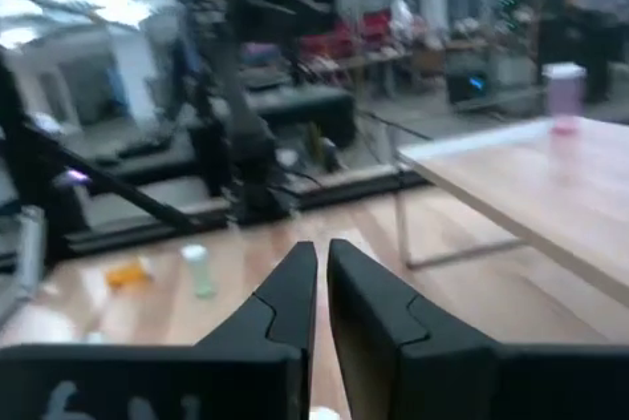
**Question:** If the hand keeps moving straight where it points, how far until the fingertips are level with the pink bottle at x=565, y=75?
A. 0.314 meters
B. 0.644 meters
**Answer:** A

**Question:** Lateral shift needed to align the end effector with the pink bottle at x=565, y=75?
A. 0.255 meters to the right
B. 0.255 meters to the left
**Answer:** A

